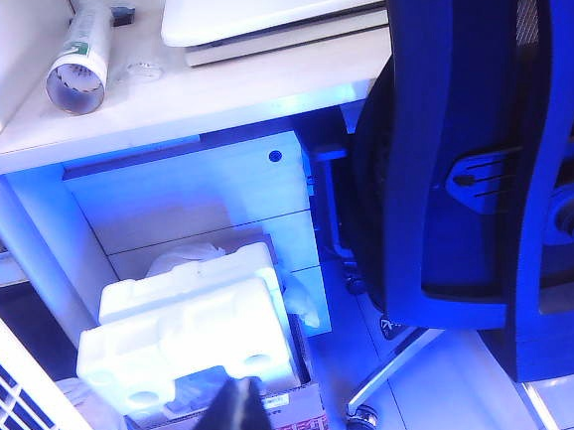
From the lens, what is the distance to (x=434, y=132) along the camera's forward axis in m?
0.458

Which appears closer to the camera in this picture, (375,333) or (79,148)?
(79,148)

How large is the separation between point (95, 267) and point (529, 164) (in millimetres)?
637

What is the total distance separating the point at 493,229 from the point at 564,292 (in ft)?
0.460

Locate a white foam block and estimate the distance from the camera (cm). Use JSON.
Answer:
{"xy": [193, 335], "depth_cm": 58.1}

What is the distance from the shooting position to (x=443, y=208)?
58.0cm

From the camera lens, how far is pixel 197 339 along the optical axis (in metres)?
0.584

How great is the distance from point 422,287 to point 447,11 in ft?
1.263

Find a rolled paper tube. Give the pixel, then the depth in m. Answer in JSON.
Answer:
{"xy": [82, 57], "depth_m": 0.553}

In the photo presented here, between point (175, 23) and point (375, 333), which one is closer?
point (175, 23)

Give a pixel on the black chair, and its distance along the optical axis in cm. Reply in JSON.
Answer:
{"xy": [478, 168], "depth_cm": 53.2}

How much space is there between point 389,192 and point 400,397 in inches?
26.94

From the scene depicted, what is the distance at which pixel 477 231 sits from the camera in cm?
59.5

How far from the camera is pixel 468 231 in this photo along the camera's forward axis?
0.596m

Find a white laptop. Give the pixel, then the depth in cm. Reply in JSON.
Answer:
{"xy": [258, 2], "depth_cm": 68.9}

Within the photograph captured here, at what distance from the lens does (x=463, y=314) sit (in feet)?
2.091

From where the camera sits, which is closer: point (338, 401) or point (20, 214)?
point (20, 214)

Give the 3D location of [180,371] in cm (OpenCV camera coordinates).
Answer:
(-14.4, 21.2, 61.5)

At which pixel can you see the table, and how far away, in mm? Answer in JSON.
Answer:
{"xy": [208, 96], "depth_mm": 567}

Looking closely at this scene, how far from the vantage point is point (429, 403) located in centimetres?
101.5

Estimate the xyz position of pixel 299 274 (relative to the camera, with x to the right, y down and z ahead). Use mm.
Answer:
(26, 125, 948)

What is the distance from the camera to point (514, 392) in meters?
1.002
